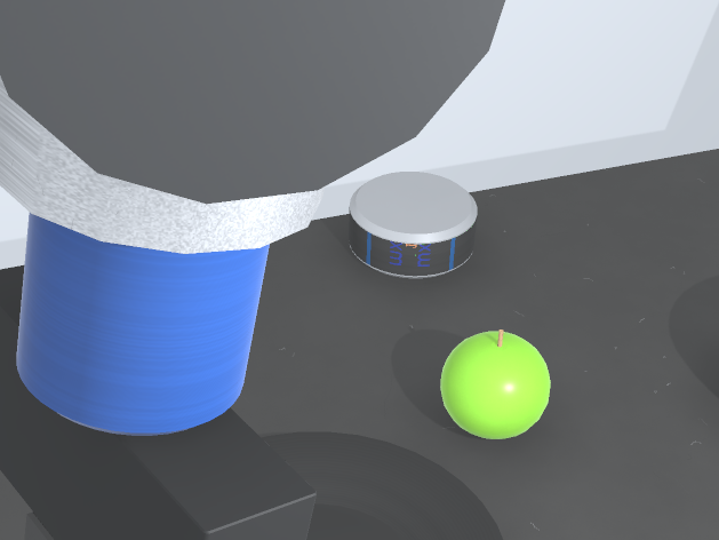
Of the can at x=412, y=224 and the spot at x=582, y=124, the camera is farther from the spot at x=582, y=124.
Measured from the camera, the farther of the spot at x=135, y=326 and the spot at x=183, y=4 is the spot at x=135, y=326.
The depth of the spot at x=545, y=125 is 1279 millimetres.
In camera coordinates, the spot at x=66, y=247 has a depth of 283 millimetres.
